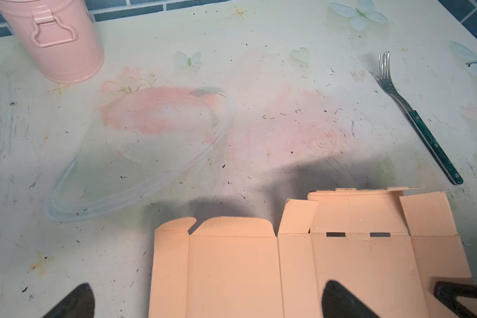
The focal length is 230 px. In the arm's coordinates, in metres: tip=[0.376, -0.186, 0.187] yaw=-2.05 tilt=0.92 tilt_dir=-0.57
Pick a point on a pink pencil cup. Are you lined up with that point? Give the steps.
Pink pencil cup: at (50, 21)
Where the gripper would land, going straight down: (185, 285)
Gap right in the image ≈ -0.164 m
Gap up in the image ≈ 0.253 m
Image right, in the arm's axes = (cos(yaw), sin(yaw)) = (cos(-2.05), sin(-2.05)) = (-0.461, -0.887)
Image up, in the arm's axes = (-sin(yaw), cos(yaw)) = (0.887, -0.461)
Move = gap right · image right + gap up · image up = -0.164 · (-0.461, -0.887) + 0.253 · (0.887, -0.461) = (0.300, 0.029) m
New position = tip + move = (0.376, -0.186) + (0.300, 0.029) = (0.676, -0.157) m
Distance to move = √(0.300² + 0.029²) = 0.301 m
Lined up (within 0.02 m)? 0.301 ≥ 0.02, so no
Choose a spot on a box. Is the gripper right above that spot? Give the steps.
Box: at (239, 281)
Where the gripper would land, going straight down: (185, 285)
Gap right in the image ≈ 0.055 m
Gap up in the image ≈ 0.002 m
Image right, in the arm's axes = (cos(yaw), sin(yaw)) = (cos(-2.05), sin(-2.05)) = (-0.461, -0.887)
Image up, in the arm's axes = (-sin(yaw), cos(yaw)) = (0.887, -0.461)
Move = gap right · image right + gap up · image up = 0.055 · (-0.461, -0.887) + 0.002 · (0.887, -0.461) = (-0.024, -0.050) m
New position = tip + move = (0.376, -0.186) + (-0.024, -0.050) = (0.352, -0.236) m
Distance to move = √((-0.024)² + (-0.050)²) = 0.055 m
Lined up (within 0.02 m)? 0.055 ≥ 0.02, so no
